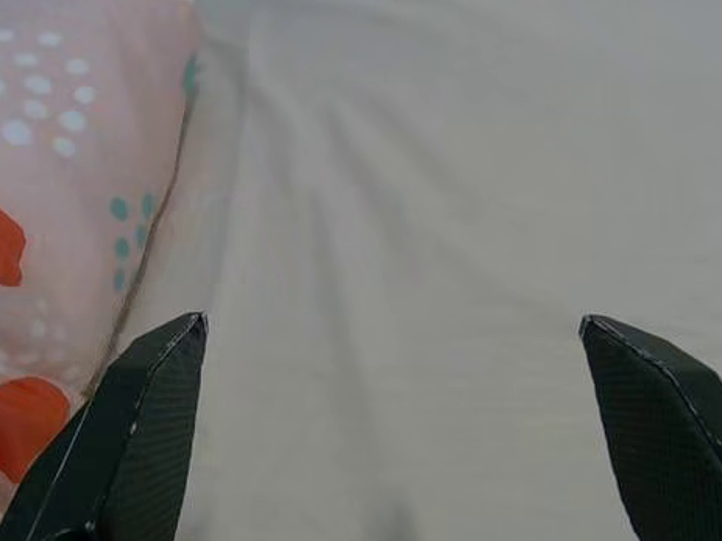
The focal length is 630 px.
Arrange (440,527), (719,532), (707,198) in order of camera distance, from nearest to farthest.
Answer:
(719,532), (440,527), (707,198)

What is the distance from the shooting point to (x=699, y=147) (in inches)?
15.09

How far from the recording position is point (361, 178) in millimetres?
411

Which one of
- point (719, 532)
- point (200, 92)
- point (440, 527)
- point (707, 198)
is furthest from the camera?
point (200, 92)

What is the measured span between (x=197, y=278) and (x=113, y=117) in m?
0.110

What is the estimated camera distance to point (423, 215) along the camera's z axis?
14.95 inches

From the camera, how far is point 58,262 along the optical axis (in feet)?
1.003

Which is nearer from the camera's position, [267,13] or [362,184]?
[362,184]

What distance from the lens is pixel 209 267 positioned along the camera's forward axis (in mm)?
384

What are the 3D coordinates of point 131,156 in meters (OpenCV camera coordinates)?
(-0.142, -0.071, 0.383)

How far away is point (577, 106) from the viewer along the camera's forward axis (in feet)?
1.404

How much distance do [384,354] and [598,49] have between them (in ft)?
0.992

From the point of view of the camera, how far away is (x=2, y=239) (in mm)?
279

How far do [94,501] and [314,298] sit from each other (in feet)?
0.934

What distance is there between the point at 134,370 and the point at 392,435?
0.708ft

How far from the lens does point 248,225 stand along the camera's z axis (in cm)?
40.1

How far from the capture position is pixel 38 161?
317mm

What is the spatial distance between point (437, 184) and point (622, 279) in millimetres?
126

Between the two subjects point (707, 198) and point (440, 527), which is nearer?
point (440, 527)

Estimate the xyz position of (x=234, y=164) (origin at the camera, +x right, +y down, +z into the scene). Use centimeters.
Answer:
(-9.0, -7.6, 44.3)

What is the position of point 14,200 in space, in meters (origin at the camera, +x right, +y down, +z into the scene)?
(-0.166, -0.034, 0.295)

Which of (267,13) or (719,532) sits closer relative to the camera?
(719,532)

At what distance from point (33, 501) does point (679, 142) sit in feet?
1.340
